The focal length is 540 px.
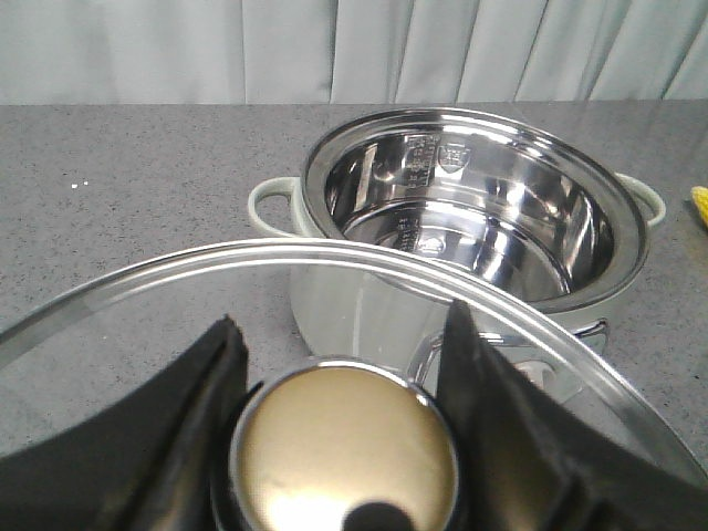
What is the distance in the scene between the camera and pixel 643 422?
154 mm

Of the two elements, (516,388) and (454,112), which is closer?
(516,388)

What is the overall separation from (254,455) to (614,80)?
0.901 m

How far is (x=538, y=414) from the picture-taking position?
0.084m

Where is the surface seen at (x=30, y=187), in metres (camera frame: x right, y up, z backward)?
(-0.329, 0.054, -0.554)

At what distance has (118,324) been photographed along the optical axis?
1.407ft

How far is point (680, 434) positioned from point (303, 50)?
0.574 m

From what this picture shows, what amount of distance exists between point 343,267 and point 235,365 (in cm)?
10.5

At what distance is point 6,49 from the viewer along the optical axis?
62.9 cm

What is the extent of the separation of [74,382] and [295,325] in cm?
16.1

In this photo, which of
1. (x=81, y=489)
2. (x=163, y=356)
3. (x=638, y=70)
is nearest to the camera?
(x=81, y=489)

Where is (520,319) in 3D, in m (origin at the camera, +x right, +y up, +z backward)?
(0.055, -0.026, -0.180)

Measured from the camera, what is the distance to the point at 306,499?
8.6cm

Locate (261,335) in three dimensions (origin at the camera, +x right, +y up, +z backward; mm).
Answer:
(-74, -74, -427)

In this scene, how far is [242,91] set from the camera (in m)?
0.723

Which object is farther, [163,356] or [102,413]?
[163,356]

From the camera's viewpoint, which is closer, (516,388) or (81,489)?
(81,489)

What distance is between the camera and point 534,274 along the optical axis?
0.442 m

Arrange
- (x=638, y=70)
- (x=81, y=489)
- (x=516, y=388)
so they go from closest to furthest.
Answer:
(x=81, y=489) → (x=516, y=388) → (x=638, y=70)

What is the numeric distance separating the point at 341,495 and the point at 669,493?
0.047 metres

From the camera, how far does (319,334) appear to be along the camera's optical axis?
357 mm

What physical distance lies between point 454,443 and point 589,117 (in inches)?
31.79

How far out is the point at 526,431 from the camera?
82 millimetres
